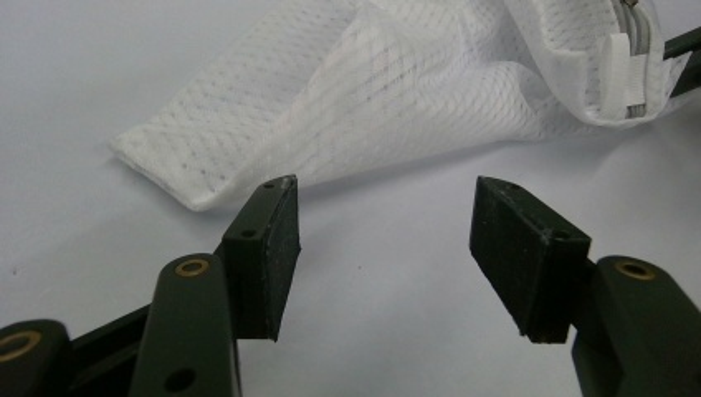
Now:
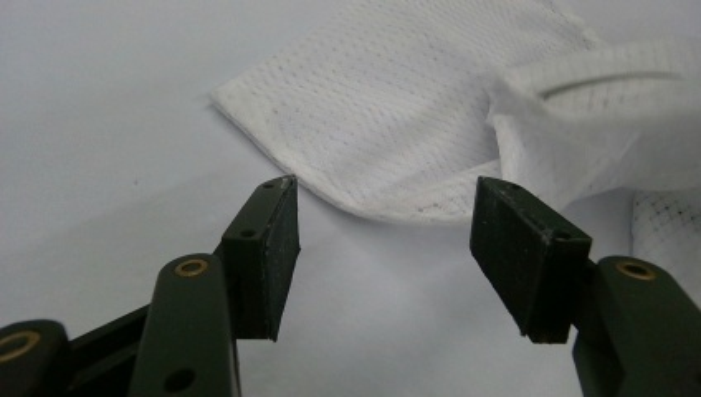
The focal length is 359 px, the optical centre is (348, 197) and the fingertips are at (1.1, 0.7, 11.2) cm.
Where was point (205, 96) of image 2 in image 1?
[105, 146]
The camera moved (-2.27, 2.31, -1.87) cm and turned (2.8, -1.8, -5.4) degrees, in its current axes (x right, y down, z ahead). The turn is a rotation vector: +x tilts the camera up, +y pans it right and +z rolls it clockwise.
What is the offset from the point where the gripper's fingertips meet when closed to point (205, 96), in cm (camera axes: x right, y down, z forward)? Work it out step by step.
Same point in image 1: (105, 146)
Lens distortion: small
Corrected for the turn = (105, 146) rotated by (-2.8, 1.8, 5.4) degrees = (128, 143)
Parallax in x = 128 - 205 = -77 px
Pixels from centre = 128 - 348 = -220 px
Depth = (focal length * move right - pixels from centre * move ahead) / parallax = (359 * (-2.27) - (-220) * (-1.87)) / (-77) = (-814.93 - 411.4) / (-77) = -1226.33 / (-77) = 15.9 cm
Right of the camera = (x - centre x) * depth / focal length = (205 - 348) * 15.9 / 359 = -6.3 cm
Down from the camera = (y - centre y) * depth / focal length = (96 - 197) * 15.9 / 359 = -4.5 cm
Offset = (right, down, depth) - fingertips = (-6.3, -4.5, 15.9) - (1.1, 0.7, 11.2) = (-7.4, -5.2, 4.7) cm
Between the fingers? no
